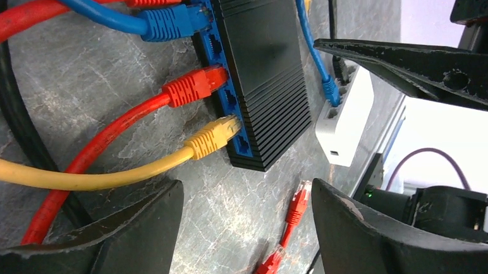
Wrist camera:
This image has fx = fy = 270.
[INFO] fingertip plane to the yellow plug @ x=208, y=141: 0.5 in
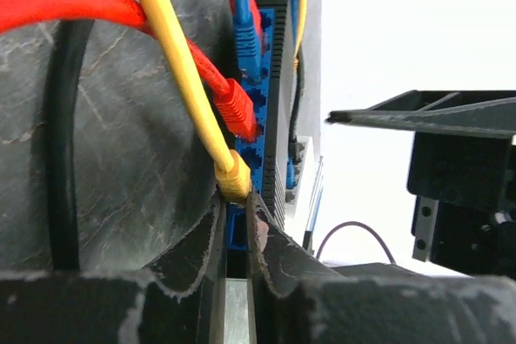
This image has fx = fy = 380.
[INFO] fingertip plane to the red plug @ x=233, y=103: 0.8 in
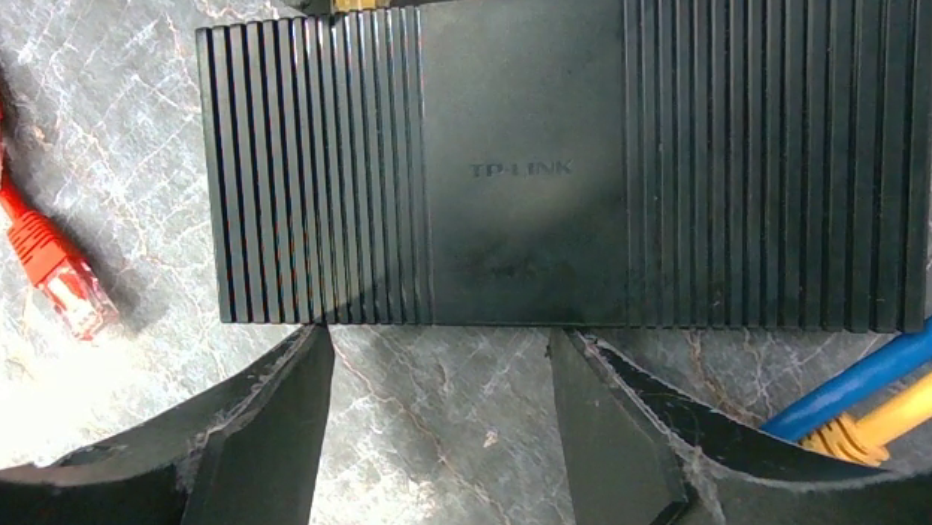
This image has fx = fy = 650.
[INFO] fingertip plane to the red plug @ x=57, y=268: 1.2 in
